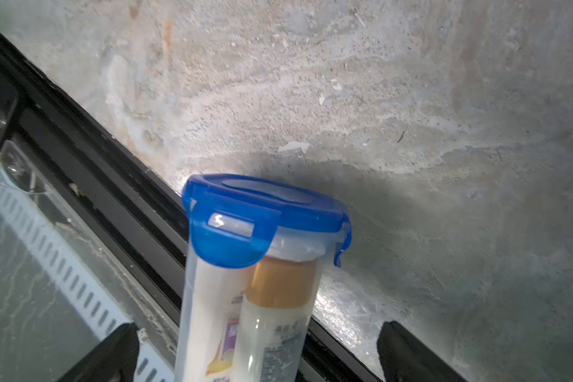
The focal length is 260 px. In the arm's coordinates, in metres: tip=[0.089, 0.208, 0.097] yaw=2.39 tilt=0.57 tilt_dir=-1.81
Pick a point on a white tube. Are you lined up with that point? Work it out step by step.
White tube: at (210, 321)
Where the gripper would land: (267, 316)
Offset right in the image ≈ -0.025 m
Offset up in the image ≈ -0.003 m
Image right, in the arm's axes = (cos(yaw), sin(yaw)) = (cos(2.39), sin(2.39)) = (-0.731, 0.683)
Image up, in the arm's axes = (-sin(yaw), cos(yaw)) = (-0.683, -0.731)
Move = offset right × image right + offset up × image up = -0.025 × (-0.731, 0.683) + (-0.003) × (-0.683, -0.731) = (0.020, -0.015) m
Target = tip + move = (0.089, 0.208) + (0.020, -0.015) = (0.109, 0.193) m
Length of the move = √(0.020² + (-0.015)²) = 0.025 m
Lined up (within 0.02 m)? 0.025 ≥ 0.02, so no
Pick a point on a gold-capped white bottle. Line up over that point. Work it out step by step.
Gold-capped white bottle: at (280, 285)
Where the gripper would land: (267, 316)
Offset right in the image ≈ 0.006 m
Offset up in the image ≈ 0.014 m
Image right, in the arm's axes = (cos(yaw), sin(yaw)) = (cos(2.39), sin(2.39)) = (-0.731, 0.683)
Image up, in the arm's axes = (-sin(yaw), cos(yaw)) = (-0.683, -0.731)
Move = offset right × image right + offset up × image up = 0.006 × (-0.731, 0.683) + 0.014 × (-0.683, -0.731) = (-0.014, -0.006) m
Target = tip + move = (0.089, 0.208) + (-0.014, -0.006) = (0.075, 0.202) m
Length of the move = √((-0.014)² + (-0.006)²) = 0.015 m
Lined up to begin with (within 0.02 m)? 0.015 < 0.02, so yes
